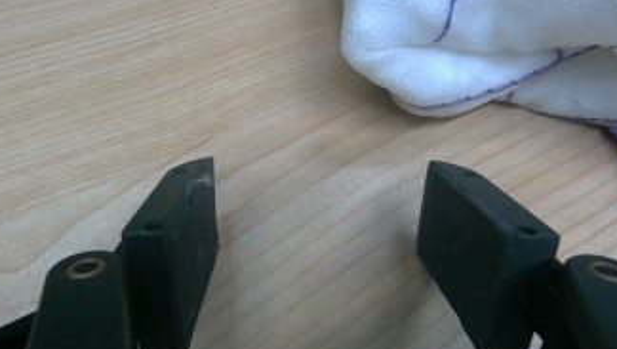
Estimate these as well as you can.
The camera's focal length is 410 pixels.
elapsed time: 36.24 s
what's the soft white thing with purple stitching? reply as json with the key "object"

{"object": "cloth"}

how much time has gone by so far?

36.24 seconds

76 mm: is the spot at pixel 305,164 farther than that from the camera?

Yep

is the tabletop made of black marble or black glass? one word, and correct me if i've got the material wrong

wood

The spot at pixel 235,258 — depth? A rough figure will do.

Depth: 104 mm.

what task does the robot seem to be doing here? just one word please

grasping

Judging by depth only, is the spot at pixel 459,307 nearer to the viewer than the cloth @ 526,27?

Yep

